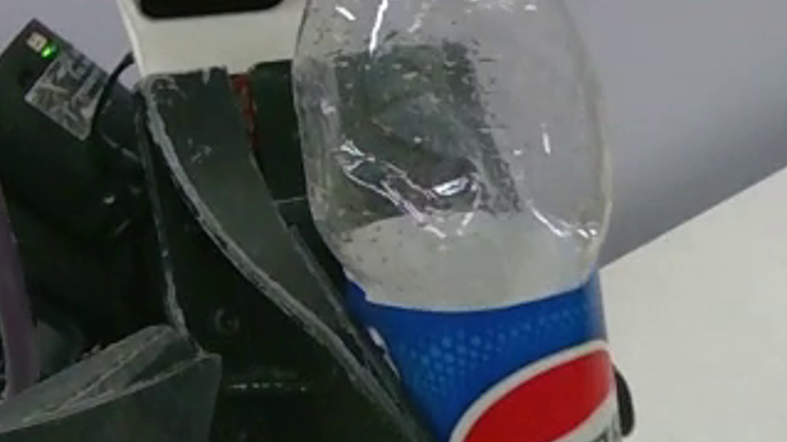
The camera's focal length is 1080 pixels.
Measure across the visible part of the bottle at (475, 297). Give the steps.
Physical size ≈ 4.9 cm
Edges: (356, 313), (596, 282)
Size in the image = √((596 - 356)² + (313 - 282)²) = 242 px
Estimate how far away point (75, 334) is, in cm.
34.7
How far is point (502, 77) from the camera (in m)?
0.193
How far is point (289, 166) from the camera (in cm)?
26.0
